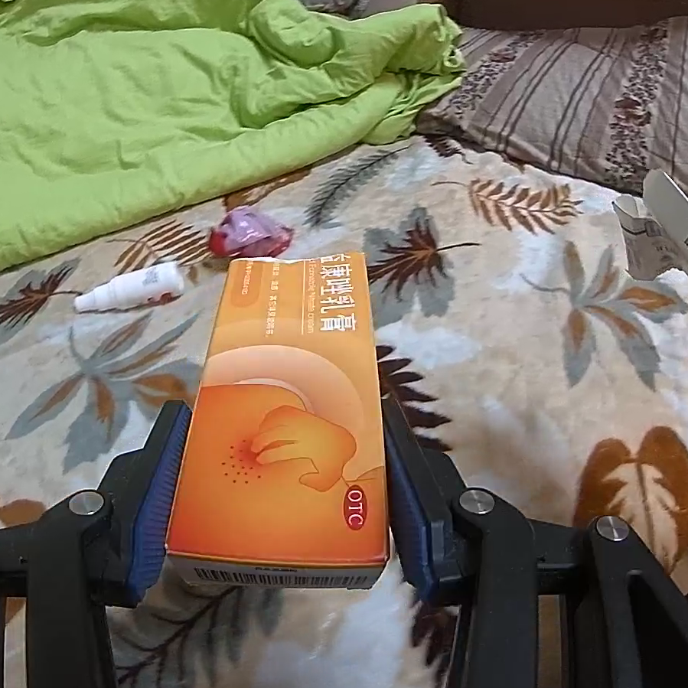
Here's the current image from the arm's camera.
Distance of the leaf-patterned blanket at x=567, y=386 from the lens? 24.7 centimeters.
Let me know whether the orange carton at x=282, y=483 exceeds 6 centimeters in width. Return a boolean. False
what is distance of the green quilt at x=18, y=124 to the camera 53.4 centimeters.
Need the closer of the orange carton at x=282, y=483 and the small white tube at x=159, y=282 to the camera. The orange carton.
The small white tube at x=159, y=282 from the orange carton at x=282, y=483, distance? 31.0 centimeters.
